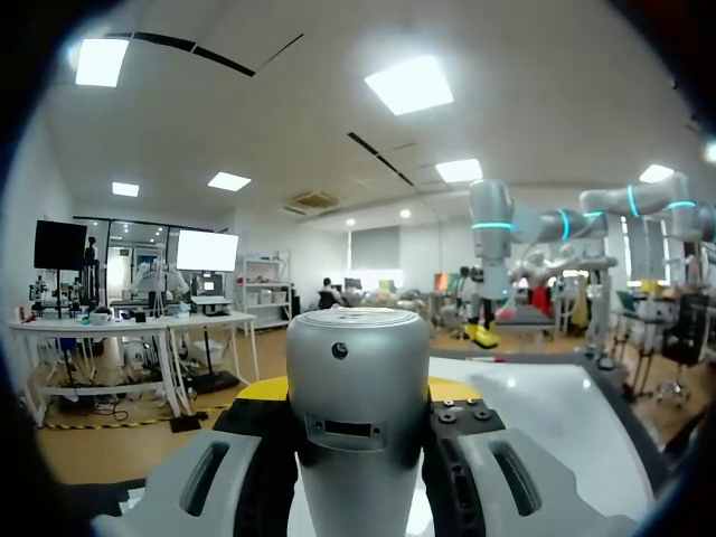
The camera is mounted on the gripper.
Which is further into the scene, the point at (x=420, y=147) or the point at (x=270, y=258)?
the point at (x=270, y=258)
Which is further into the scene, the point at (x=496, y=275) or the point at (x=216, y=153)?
the point at (x=216, y=153)
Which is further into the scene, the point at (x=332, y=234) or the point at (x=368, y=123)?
the point at (x=332, y=234)
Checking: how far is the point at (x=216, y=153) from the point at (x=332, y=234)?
around 4.06 meters
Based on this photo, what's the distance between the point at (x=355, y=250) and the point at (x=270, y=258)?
around 2.15 meters
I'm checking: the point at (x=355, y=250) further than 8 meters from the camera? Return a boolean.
false
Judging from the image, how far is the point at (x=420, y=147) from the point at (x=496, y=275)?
around 2.61 meters
